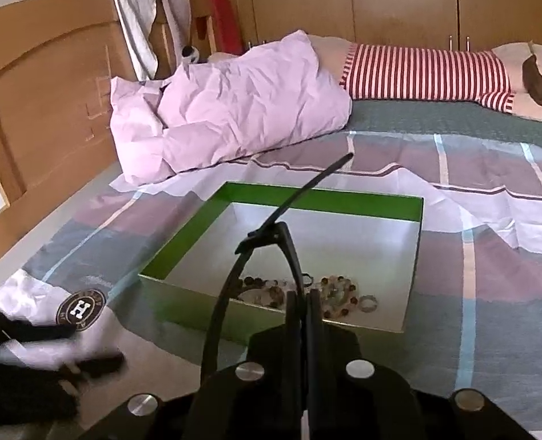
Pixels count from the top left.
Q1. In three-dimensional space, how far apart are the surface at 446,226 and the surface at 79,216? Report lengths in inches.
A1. 26.3 inches.

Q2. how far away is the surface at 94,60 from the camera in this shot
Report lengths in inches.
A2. 26.7 inches.

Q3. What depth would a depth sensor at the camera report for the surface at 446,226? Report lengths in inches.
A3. 17.5 inches.

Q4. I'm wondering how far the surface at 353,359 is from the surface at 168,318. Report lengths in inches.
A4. 13.2 inches.

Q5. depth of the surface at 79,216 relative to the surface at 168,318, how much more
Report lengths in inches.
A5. 10.5 inches.

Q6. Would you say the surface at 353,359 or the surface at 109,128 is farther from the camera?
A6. The surface at 109,128.

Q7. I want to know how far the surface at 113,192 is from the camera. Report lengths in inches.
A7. 28.0 inches.

